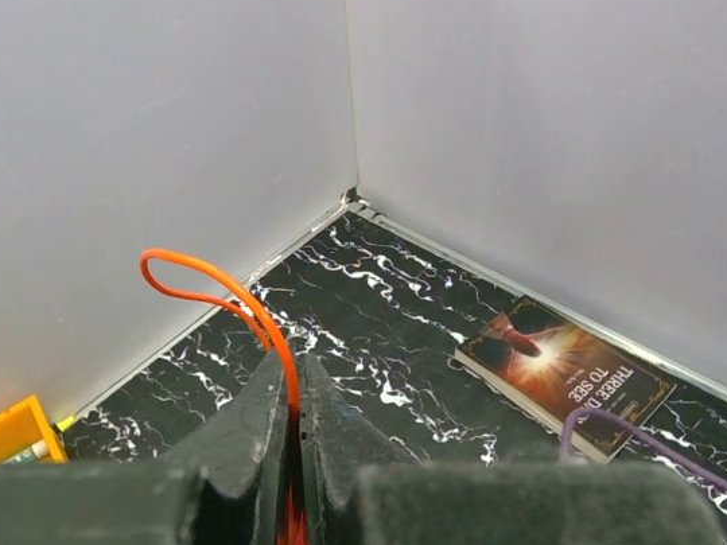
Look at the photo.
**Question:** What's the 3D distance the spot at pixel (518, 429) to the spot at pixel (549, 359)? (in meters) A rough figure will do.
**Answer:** Approximately 0.10 meters.

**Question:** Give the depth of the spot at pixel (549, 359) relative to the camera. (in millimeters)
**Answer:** It's 741 millimeters away.

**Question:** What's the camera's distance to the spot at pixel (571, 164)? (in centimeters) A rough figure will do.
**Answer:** That's 71 centimeters.

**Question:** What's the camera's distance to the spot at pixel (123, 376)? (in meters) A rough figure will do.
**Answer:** Roughly 0.77 meters from the viewpoint.

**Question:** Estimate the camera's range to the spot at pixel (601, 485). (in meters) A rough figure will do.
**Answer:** Looks like 0.03 meters.

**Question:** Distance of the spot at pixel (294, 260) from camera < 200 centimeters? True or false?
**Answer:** true

